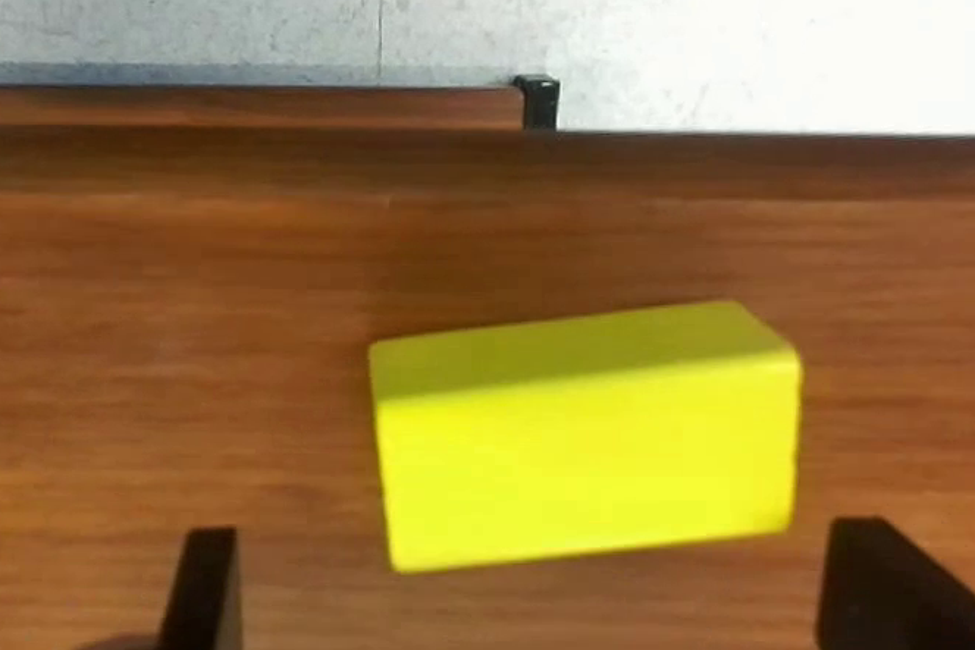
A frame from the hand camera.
Tell me if the yellow block would slide into a 8 centimetres opening without touching the sides.
[a] No [b] Yes
b
What's the overall length of the yellow block?
[a] 25.0 centimetres [b] 9.7 centimetres [c] 15.6 centimetres [d] 6.1 centimetres
d
